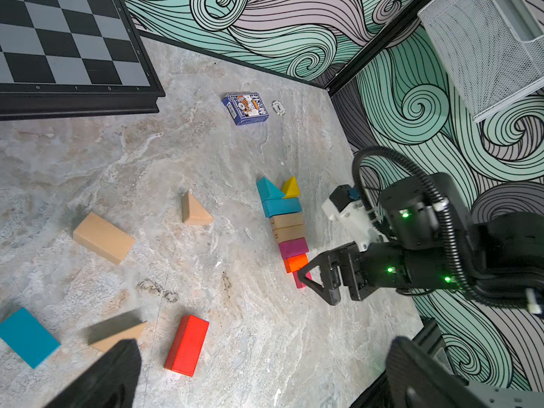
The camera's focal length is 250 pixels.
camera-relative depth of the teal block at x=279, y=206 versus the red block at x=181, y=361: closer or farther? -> farther
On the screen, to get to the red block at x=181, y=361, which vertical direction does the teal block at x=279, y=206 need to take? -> down
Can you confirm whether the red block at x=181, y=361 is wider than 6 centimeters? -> no
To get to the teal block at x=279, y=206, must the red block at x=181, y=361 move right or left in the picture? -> right
